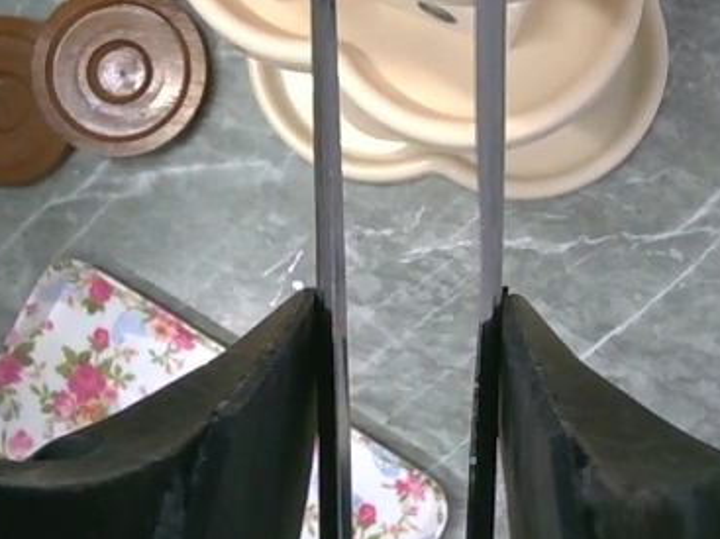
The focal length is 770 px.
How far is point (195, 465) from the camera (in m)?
0.075
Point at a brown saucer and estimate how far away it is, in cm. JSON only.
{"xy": [118, 51], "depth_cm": 48.1}
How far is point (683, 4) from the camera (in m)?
0.456
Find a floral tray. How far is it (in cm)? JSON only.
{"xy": [93, 345], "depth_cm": 49.5}
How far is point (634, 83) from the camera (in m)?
0.449
